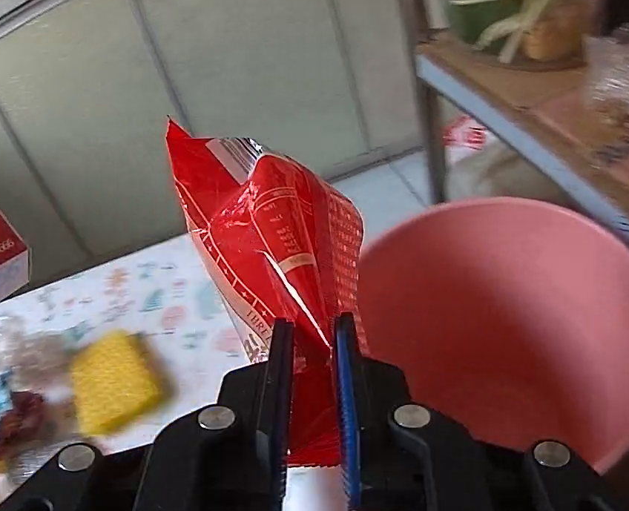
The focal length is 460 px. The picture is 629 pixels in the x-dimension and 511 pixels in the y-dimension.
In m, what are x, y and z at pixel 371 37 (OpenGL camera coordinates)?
(0.131, 0.493, -0.951)

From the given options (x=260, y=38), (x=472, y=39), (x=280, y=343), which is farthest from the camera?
(x=260, y=38)

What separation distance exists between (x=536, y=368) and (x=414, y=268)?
0.596 ft

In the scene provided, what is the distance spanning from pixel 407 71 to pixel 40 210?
98.2 cm

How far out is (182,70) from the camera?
2.943 ft

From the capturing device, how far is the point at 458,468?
0.223 feet

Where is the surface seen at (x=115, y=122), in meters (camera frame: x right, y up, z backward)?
(-0.448, 0.292, -0.926)

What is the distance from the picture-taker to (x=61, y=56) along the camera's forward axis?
0.795 m

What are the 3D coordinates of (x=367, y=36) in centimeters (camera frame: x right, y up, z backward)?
(12.2, 49.3, -94.9)

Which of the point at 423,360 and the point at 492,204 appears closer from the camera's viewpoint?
the point at 492,204

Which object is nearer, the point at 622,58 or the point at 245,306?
the point at 245,306

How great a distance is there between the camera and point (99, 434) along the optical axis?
11.03 inches

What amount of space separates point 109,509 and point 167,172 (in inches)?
41.54

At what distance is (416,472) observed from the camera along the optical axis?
7.4cm

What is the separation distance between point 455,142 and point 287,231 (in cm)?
82.5

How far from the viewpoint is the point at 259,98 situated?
38.83 inches

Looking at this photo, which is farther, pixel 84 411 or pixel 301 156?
pixel 301 156

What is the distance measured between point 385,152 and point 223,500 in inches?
45.73

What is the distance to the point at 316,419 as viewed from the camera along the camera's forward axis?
4.65 inches

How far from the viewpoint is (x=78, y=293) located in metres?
0.381

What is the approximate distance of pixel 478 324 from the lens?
40.6cm

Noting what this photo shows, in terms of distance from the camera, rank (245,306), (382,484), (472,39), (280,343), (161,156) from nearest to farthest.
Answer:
(382,484) → (280,343) → (245,306) → (472,39) → (161,156)
